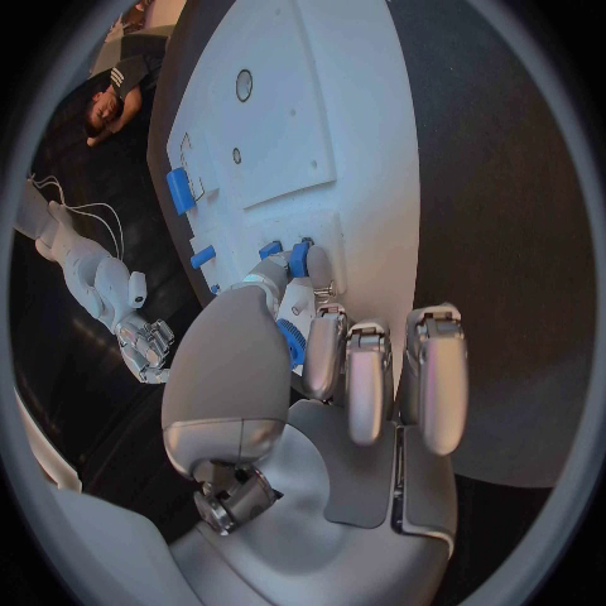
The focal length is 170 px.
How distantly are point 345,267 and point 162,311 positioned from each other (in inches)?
49.29

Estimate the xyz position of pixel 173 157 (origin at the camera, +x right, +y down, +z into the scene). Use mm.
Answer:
(-237, -210, 208)

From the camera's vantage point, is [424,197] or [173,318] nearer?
[424,197]

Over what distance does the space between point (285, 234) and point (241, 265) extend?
0.11 metres

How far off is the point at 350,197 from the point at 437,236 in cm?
5.8

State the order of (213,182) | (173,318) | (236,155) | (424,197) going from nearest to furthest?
(424,197)
(236,155)
(213,182)
(173,318)

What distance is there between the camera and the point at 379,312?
129 mm

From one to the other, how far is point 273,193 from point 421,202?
10.6 cm

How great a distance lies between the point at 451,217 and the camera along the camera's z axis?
71 mm

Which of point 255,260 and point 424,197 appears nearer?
point 424,197

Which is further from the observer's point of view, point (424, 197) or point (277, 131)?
point (277, 131)

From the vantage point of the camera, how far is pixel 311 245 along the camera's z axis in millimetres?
127

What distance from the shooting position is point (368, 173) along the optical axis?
0.09 m

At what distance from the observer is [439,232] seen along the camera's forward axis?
79mm

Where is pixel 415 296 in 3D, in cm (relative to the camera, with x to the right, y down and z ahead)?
(7.7, -0.4, 10.5)

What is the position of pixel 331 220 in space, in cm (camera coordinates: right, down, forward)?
(1.7, -4.5, 11.1)

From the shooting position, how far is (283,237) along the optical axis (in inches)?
5.58

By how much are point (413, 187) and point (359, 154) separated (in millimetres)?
35

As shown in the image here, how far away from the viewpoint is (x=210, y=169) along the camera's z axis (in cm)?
15.9

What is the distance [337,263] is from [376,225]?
0.04 m

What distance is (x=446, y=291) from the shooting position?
9.1 cm

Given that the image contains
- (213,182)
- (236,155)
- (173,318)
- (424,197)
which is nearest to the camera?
(424,197)

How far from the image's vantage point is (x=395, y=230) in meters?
0.09
